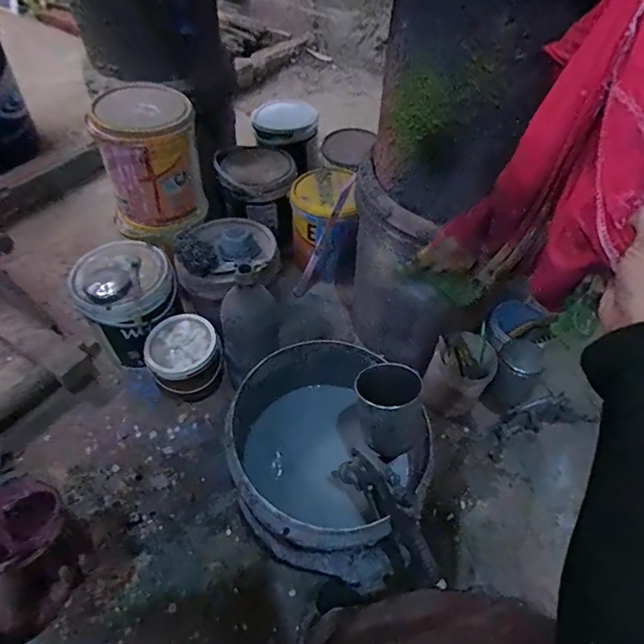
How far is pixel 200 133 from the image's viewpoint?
3.780 ft

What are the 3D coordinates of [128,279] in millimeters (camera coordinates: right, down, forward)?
(-371, -81, 889)

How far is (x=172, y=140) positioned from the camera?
891 millimetres

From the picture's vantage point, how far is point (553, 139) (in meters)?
0.437

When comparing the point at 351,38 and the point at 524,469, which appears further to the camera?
the point at 351,38

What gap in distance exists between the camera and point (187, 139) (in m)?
0.902

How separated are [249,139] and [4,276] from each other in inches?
30.58

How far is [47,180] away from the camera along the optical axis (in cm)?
143.8

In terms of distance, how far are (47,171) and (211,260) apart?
0.895m

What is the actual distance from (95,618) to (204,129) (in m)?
1.028

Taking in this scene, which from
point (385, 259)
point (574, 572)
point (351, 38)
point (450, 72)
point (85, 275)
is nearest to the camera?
point (574, 572)

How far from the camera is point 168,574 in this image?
2.424ft

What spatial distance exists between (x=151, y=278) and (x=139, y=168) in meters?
0.213

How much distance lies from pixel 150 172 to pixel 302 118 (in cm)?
64.4

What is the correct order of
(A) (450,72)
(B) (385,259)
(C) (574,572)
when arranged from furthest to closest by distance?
(B) (385,259) → (A) (450,72) → (C) (574,572)

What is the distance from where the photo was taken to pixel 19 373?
3.080 feet

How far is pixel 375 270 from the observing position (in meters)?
0.853

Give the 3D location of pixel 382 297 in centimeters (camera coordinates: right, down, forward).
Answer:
(11.6, -4.6, 89.6)

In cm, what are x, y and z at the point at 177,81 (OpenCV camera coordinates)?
(-32.4, -53.7, 103.9)

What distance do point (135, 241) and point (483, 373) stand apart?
75.1cm

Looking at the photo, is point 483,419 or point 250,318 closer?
point 250,318

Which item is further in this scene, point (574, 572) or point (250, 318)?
point (250, 318)

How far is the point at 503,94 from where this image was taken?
1.662 ft
